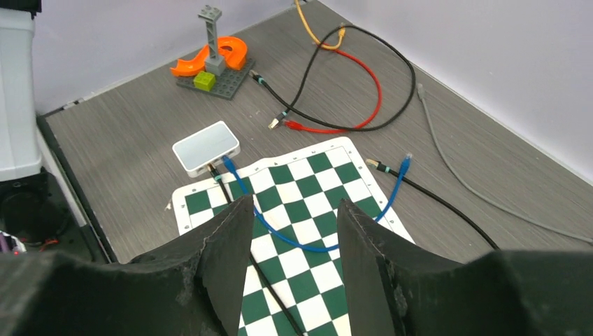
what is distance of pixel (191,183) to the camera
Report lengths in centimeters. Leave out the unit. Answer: 52
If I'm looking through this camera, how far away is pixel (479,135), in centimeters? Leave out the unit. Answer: 59
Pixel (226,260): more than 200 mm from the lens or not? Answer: no
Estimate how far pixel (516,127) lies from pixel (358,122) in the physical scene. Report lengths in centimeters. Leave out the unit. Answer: 32
